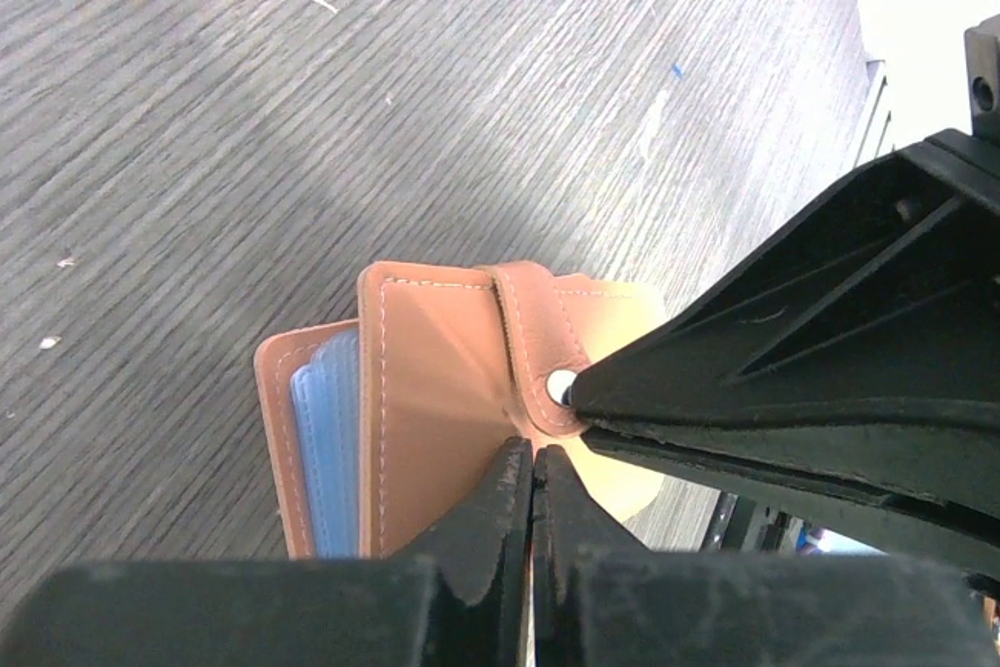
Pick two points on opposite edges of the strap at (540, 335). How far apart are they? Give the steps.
Actual size ≈ 3.9 cm
Endpoints: (521, 261), (568, 435)
Size in the image = √((568 - 521)² + (435 - 261)²) = 180 px
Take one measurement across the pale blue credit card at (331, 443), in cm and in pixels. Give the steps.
Actual size ≈ 1.0 cm
Endpoints: (300, 443), (357, 443)
Size in the image = 357 - 300 = 57 px
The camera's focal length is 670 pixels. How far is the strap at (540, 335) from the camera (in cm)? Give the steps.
Distance from the camera = focal length × actual size / size in the image = 670 × 3.9 / 180 = 14.5 cm
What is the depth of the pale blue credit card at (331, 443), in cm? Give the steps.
Distance from the camera = focal length × actual size / size in the image = 670 × 1.0 / 57 = 11.8 cm
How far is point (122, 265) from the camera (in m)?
0.10
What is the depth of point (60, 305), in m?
0.10
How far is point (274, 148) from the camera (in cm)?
12.0
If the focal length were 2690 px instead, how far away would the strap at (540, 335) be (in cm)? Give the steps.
Distance from the camera = focal length × actual size / size in the image = 2690 × 3.9 / 180 = 58.3 cm
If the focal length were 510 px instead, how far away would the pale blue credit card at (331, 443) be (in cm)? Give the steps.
Distance from the camera = focal length × actual size / size in the image = 510 × 1.0 / 57 = 8.9 cm
